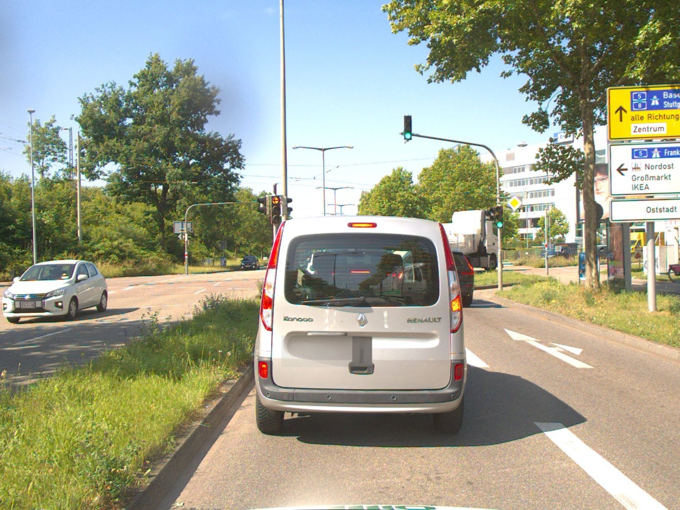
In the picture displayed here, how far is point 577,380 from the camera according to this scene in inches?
331

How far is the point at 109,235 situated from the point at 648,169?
43.1 m

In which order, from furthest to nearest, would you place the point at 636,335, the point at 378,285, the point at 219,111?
the point at 219,111
the point at 636,335
the point at 378,285

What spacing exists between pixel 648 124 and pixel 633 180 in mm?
1231

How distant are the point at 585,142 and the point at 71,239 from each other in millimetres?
39059

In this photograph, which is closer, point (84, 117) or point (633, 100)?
point (633, 100)

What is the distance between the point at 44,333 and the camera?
14.6 m

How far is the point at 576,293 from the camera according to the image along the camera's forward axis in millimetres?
19657

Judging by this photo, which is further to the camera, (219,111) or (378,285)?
(219,111)

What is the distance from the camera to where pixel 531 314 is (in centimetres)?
1725

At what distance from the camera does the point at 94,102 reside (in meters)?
74.7

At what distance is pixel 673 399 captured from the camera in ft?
23.7

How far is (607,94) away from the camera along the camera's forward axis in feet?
51.3

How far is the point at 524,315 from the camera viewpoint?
1713 centimetres

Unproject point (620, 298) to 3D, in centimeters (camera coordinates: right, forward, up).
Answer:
(756, 1842, -111)

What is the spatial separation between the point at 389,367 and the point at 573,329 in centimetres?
978

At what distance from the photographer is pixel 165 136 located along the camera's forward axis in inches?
2697

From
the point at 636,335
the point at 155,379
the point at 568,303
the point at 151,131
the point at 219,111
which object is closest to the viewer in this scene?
the point at 155,379

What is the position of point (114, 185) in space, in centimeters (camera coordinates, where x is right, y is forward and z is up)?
(-2147, 6544, 633)

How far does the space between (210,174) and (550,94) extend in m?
57.6

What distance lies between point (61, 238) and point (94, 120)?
82.1ft

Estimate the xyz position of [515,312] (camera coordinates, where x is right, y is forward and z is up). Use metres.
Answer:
(4.63, 18.05, -1.44)

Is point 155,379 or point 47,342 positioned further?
point 47,342
